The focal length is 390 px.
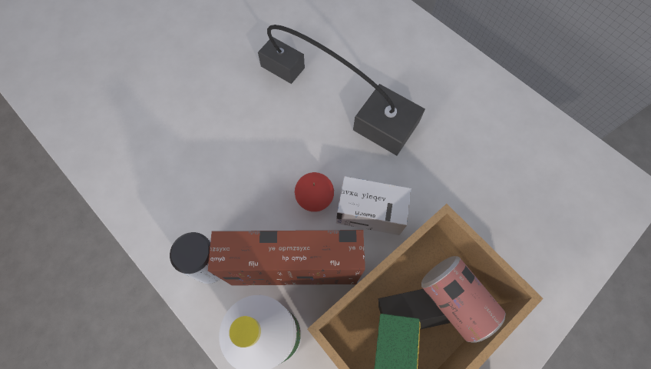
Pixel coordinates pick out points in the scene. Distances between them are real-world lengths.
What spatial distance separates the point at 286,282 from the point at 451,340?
0.304m

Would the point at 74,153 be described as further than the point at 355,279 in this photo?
Yes

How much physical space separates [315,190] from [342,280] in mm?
165

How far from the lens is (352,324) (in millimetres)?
694

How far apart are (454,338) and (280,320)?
14.76 inches

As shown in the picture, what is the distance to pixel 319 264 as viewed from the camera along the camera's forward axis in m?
0.571

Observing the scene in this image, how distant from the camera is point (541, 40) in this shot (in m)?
1.319

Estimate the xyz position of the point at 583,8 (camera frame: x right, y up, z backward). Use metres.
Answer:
(0.754, 0.512, -1.153)

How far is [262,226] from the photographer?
760mm

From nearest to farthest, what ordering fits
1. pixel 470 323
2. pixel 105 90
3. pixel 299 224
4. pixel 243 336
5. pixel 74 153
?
pixel 243 336, pixel 470 323, pixel 299 224, pixel 74 153, pixel 105 90

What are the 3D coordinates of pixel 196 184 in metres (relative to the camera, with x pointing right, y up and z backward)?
(-0.259, -0.001, -0.790)

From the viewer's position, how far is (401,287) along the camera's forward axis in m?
0.718

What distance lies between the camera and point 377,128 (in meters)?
0.775

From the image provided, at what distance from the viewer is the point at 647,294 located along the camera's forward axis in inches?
60.81

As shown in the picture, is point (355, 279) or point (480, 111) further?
point (480, 111)

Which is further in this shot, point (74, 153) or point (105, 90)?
point (105, 90)

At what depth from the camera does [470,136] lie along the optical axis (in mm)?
836

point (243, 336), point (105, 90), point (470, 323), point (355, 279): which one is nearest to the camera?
point (243, 336)

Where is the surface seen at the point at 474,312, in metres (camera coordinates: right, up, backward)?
(0.214, -0.184, -0.568)

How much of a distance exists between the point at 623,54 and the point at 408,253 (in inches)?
38.27

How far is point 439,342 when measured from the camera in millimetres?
684

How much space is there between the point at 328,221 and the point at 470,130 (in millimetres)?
366

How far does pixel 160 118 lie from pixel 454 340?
2.385ft
